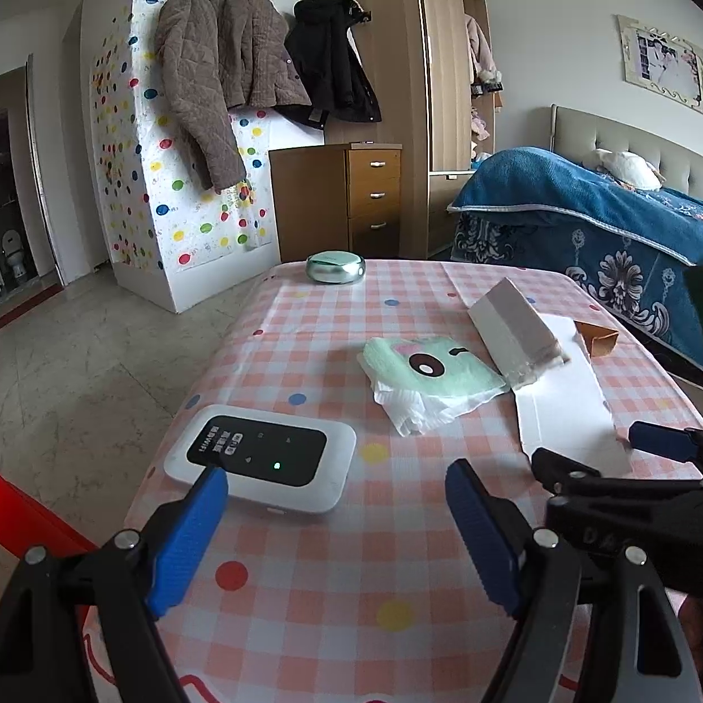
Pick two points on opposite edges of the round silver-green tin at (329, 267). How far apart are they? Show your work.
Actual span ≈ 6.5 cm
Opposite edges: (306, 267), (364, 267)
Apparent span = 364 - 306 = 58 px
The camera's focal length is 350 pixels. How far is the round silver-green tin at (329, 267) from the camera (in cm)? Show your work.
Distance = focal length * actual span / apparent span = 350 * 6.5 / 58 = 39.2 cm
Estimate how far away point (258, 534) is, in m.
0.149
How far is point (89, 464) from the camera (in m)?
0.724
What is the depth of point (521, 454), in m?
0.176
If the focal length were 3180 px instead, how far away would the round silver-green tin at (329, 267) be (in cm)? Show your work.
Distance = focal length * actual span / apparent span = 3180 * 6.5 / 58 = 356.4 cm
